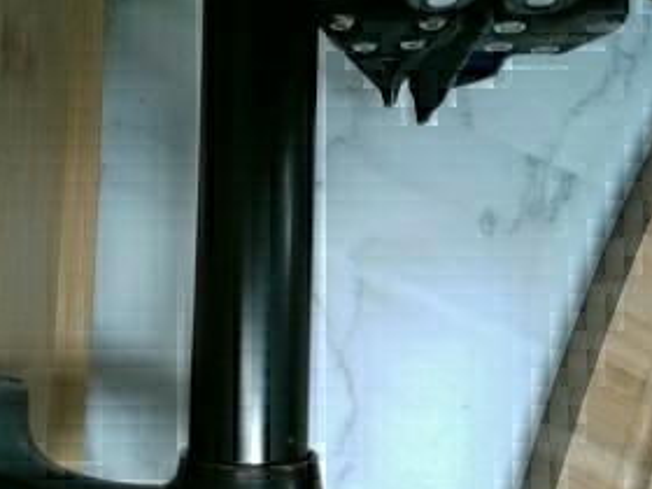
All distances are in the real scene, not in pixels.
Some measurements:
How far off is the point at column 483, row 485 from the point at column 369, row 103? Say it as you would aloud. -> Eleven centimetres.
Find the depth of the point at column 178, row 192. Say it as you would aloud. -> Nineteen centimetres.
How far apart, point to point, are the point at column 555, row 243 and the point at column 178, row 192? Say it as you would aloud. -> Eleven centimetres.
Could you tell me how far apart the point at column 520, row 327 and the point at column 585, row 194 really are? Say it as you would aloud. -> Four centimetres.
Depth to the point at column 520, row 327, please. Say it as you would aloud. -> Twenty centimetres.
